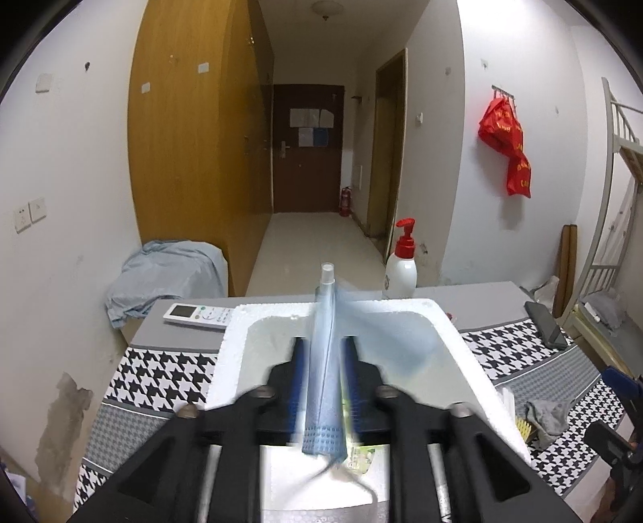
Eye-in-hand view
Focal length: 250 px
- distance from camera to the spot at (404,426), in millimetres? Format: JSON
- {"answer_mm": 59}
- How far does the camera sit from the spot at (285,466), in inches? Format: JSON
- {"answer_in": 7.6}
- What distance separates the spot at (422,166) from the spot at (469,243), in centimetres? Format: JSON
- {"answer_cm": 63.3}
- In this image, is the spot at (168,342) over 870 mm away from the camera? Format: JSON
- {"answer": false}
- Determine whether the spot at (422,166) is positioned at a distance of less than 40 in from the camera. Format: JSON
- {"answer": false}
